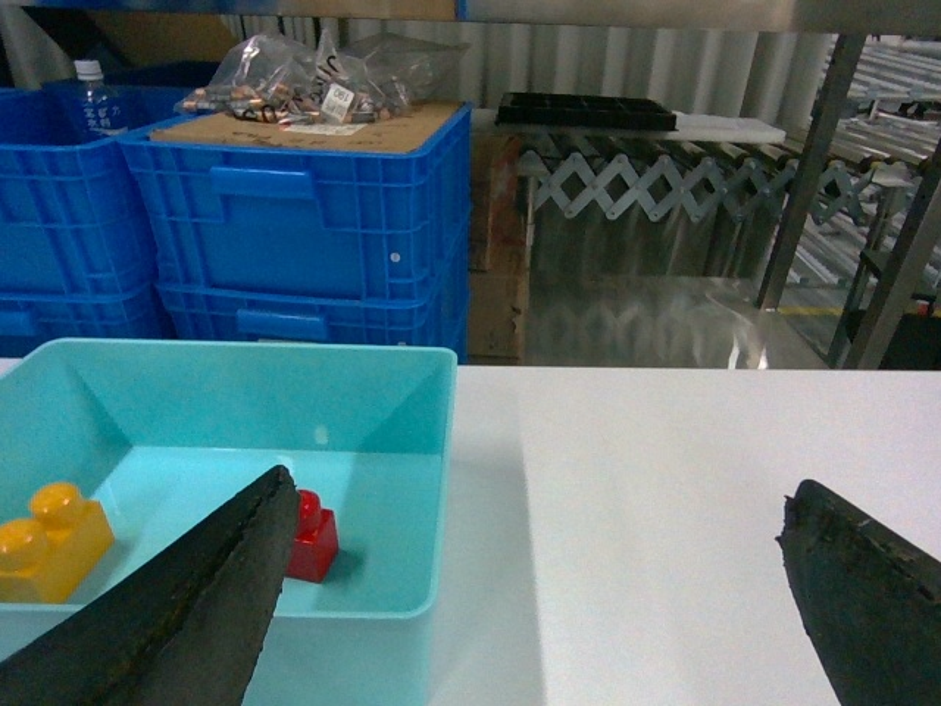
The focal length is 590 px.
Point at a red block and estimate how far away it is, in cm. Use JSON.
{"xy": [315, 550], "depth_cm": 36.4}
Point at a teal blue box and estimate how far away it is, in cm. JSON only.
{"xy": [162, 427], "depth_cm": 48.1}
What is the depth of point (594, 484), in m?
0.480
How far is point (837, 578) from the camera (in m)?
0.087
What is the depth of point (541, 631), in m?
0.365
